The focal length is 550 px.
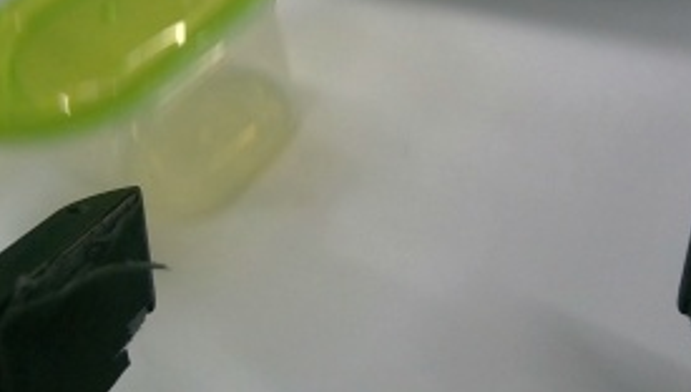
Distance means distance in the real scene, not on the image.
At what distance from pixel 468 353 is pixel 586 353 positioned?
27 mm

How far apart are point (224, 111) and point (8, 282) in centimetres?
15.3

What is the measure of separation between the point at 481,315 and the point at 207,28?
0.340 ft

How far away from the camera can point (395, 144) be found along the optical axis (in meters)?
0.17

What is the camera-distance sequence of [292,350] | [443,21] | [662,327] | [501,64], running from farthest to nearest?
1. [443,21]
2. [501,64]
3. [292,350]
4. [662,327]

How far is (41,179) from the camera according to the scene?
22.4 centimetres

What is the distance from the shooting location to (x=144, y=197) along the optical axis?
0.20 metres

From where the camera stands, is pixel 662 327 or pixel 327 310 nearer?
pixel 662 327

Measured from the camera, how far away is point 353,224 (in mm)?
163

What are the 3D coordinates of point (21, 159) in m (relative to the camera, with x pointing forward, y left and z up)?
(0.236, 0.138, 0.016)

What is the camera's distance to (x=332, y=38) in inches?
8.48

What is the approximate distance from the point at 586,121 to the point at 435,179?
0.05 meters

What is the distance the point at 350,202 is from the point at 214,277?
0.154 feet

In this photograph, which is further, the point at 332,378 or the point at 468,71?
the point at 468,71

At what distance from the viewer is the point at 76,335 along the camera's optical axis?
0.07 m

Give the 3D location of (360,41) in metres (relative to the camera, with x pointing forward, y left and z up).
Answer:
(0.209, -0.006, 0.060)

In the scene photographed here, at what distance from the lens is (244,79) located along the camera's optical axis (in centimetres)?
21.8

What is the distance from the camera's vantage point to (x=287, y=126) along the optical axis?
0.20 m

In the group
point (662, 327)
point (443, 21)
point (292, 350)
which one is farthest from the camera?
point (443, 21)

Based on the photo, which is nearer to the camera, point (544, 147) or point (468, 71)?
point (544, 147)

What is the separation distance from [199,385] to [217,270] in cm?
3.4

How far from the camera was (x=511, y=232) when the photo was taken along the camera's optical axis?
145mm

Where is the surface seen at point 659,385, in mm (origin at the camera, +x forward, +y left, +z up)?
(115, -67, -41)
